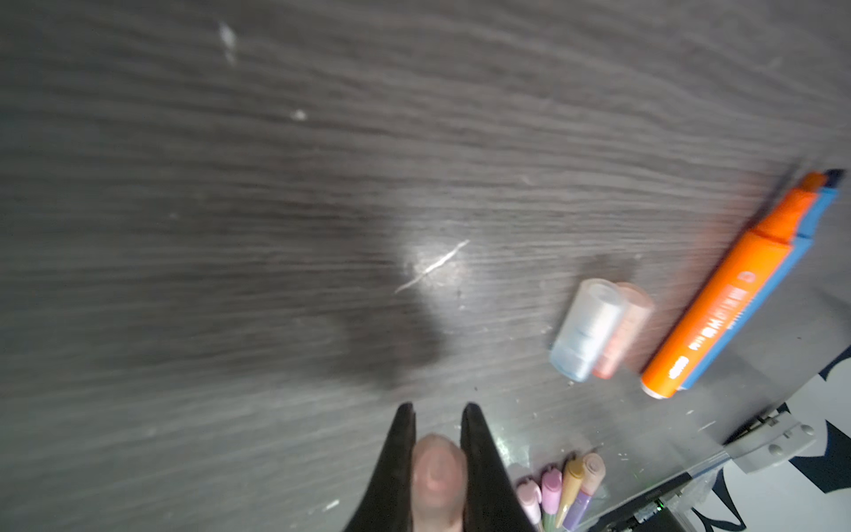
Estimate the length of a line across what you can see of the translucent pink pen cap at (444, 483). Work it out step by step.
True size: about 1.2 cm
Edges: (411, 482), (467, 484)
Size in the image = sqrt((467 - 411)^2 + (484 - 482)^2) = 56 px
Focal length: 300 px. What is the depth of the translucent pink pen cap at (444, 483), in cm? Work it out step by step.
Distance from the camera = focal length * true size / size in the image = 300 * 1.2 / 56 = 6.4 cm
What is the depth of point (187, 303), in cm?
6.2
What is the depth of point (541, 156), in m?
0.074
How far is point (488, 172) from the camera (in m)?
0.071
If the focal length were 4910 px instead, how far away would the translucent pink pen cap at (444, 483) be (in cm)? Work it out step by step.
Distance from the camera = focal length * true size / size in the image = 4910 * 1.2 / 56 = 105.2 cm
